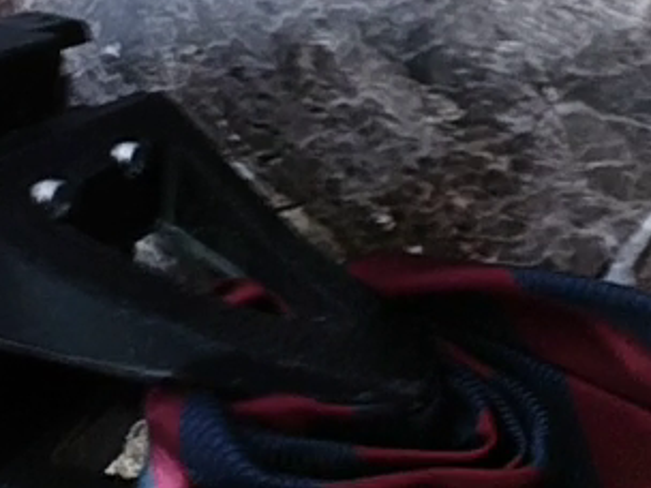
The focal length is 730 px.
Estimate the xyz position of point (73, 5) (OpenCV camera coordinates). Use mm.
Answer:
(-76, -71, 203)

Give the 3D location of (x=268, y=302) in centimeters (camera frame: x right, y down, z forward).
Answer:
(-0.9, 1.0, 12.1)

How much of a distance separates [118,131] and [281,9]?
42mm

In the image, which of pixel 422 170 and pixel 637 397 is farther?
pixel 422 170

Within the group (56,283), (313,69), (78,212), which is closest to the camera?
(56,283)

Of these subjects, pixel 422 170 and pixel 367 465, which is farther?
pixel 422 170

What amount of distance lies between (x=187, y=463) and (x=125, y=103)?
0.068 meters

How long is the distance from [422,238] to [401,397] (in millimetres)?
34

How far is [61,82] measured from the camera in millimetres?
136

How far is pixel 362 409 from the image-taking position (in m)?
0.102

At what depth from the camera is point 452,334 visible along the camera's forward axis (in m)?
0.115

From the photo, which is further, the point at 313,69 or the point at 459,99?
the point at 313,69

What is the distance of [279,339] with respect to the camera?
10.2cm

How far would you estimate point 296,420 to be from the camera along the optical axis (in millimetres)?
101

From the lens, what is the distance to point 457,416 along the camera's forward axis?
10.7cm

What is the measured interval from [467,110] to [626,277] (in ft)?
0.121

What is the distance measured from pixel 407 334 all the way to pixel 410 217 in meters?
0.024

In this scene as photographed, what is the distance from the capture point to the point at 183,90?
0.169 meters

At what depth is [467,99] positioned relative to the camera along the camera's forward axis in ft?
0.378

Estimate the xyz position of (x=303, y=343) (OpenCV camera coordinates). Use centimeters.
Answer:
(-0.3, 1.4, 10.3)

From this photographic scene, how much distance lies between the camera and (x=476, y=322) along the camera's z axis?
0.368ft

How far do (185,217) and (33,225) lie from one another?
0.039 metres

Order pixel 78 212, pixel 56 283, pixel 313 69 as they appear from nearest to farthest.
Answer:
pixel 56 283
pixel 78 212
pixel 313 69
